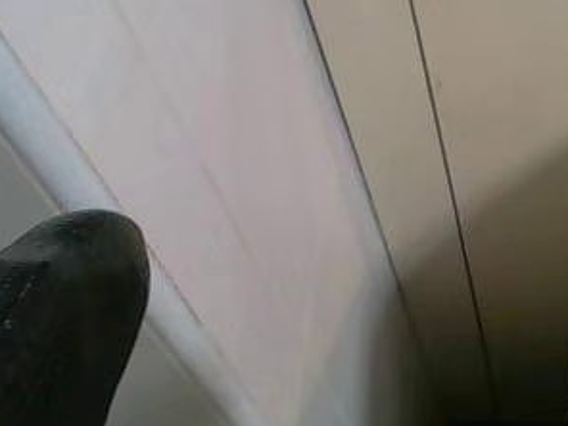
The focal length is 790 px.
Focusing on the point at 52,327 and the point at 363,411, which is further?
the point at 363,411

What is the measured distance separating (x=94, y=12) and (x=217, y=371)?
0.160m

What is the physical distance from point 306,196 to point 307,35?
0.333 ft

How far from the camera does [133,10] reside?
280 millimetres

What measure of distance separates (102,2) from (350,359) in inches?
12.74

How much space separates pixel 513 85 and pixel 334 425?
0.241 metres

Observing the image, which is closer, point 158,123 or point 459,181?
point 158,123

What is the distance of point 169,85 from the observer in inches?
11.98

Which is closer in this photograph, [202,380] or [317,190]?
[202,380]

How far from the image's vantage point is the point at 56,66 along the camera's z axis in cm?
23.6

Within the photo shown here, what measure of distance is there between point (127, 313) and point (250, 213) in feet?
0.902

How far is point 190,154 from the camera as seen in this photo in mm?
319

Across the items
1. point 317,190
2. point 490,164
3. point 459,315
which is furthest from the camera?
point 459,315

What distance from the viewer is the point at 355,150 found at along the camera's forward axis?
556 mm

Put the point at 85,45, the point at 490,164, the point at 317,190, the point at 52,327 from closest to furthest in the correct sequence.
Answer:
the point at 52,327 → the point at 85,45 → the point at 317,190 → the point at 490,164

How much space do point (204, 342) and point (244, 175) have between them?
85mm

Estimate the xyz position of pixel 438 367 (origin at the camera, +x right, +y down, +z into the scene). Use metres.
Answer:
(0.155, 0.155, 0.775)

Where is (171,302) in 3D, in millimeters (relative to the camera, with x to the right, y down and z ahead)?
(-43, 34, 300)

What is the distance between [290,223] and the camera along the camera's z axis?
1.398ft

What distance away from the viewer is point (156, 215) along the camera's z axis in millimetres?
289

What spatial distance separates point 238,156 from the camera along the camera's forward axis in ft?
1.191

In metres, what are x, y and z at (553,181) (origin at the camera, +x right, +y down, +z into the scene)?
(0.194, -0.022, 0.544)

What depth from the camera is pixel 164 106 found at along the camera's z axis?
298mm
